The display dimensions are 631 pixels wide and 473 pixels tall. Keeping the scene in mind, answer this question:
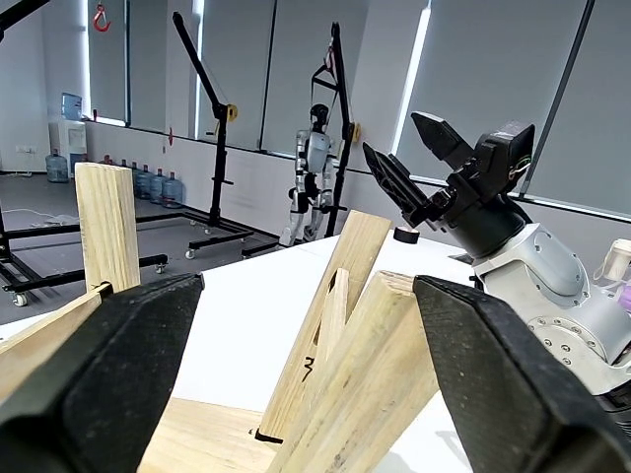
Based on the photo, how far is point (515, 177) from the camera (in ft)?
0.700

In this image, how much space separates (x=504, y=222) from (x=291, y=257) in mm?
576

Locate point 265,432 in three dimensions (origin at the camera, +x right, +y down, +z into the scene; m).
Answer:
(-0.037, 0.128, 0.222)

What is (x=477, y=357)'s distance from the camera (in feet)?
0.210

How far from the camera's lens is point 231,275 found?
61.5 centimetres

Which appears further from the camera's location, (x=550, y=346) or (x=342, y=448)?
(x=550, y=346)

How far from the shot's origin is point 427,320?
88mm

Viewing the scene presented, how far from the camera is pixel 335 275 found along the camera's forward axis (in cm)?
18.9

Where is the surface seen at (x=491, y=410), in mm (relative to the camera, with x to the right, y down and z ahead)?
(35, 30, 59)

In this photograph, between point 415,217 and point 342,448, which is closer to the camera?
point 342,448

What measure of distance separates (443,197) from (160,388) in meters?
0.240

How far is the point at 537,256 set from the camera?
22.4 centimetres

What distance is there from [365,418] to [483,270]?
188 mm

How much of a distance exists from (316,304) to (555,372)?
0.491ft

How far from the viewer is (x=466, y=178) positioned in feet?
0.766

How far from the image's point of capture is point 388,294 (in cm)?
9.7

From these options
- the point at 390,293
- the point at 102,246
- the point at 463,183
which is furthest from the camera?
the point at 463,183

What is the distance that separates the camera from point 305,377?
0.665 feet

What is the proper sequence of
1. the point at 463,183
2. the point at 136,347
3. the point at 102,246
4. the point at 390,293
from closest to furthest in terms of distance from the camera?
the point at 136,347, the point at 390,293, the point at 102,246, the point at 463,183

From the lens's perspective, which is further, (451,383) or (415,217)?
(415,217)

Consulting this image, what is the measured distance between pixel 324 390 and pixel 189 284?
0.067 m

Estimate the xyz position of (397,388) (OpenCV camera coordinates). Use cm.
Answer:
(2.9, 4.7, 10.7)
